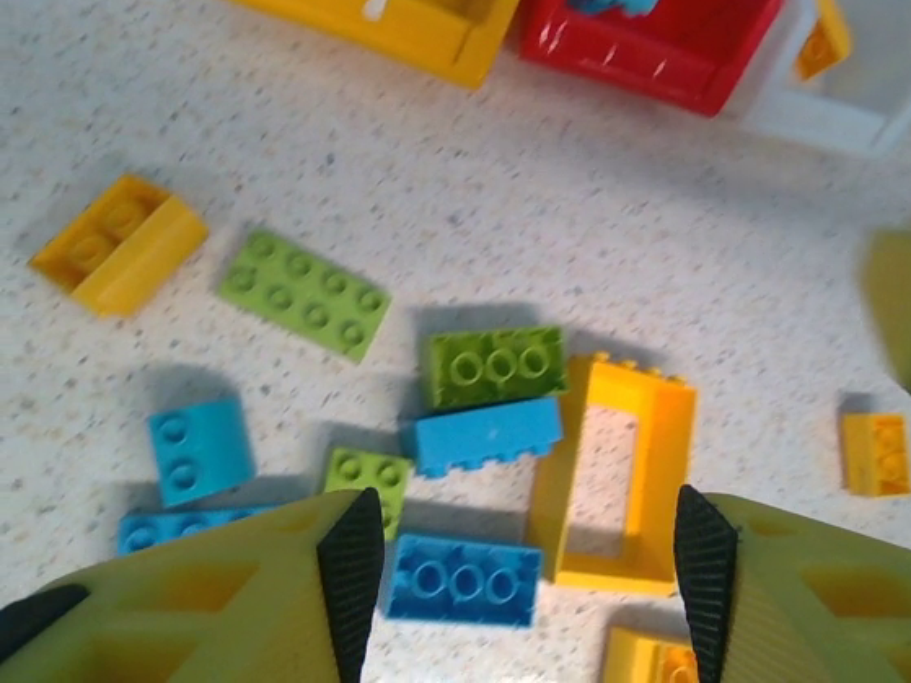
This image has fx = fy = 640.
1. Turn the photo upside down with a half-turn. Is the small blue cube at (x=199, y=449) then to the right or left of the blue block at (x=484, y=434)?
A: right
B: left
A: right
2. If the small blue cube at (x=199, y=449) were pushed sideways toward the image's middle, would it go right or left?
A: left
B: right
B: right
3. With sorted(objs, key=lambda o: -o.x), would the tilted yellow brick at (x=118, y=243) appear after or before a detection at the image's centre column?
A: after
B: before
A: after
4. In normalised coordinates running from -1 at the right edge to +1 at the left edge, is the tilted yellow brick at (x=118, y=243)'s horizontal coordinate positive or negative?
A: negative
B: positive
B: positive
